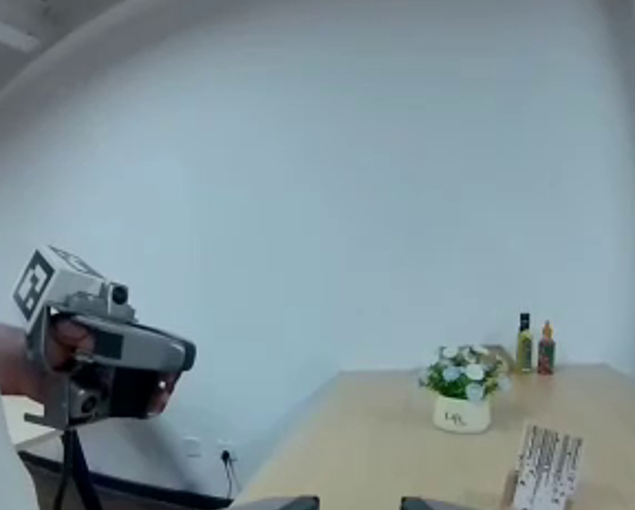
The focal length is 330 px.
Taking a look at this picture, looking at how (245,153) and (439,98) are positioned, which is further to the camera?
(245,153)

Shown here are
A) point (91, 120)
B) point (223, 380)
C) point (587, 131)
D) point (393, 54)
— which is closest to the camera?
point (587, 131)

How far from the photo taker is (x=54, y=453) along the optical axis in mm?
1764

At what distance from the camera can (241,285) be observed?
1382 millimetres

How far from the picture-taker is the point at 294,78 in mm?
1365

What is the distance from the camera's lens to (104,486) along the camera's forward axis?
1.615m

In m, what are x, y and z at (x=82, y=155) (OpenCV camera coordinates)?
(-1.290, -0.597, 1.706)

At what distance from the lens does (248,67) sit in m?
1.434

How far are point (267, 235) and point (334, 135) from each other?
46.3cm

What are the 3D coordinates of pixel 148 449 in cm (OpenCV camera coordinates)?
(-95.1, 99.8, 151.8)

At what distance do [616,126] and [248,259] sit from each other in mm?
1538

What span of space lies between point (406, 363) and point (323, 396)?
1.307 ft

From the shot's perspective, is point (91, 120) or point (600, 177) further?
point (91, 120)

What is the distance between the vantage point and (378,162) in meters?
1.247

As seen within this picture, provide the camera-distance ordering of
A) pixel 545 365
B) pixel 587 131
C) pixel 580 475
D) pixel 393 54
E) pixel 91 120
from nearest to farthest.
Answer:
pixel 580 475, pixel 545 365, pixel 587 131, pixel 393 54, pixel 91 120

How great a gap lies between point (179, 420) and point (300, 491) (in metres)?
1.255

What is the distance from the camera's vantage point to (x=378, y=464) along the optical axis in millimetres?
530

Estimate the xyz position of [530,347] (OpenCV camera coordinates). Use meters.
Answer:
(0.715, 0.285, 0.950)

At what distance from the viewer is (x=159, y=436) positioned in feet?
4.904

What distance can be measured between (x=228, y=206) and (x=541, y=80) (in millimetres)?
1322

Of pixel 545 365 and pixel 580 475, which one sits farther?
pixel 545 365

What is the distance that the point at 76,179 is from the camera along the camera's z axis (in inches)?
67.38

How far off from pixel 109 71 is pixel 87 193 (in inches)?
27.08
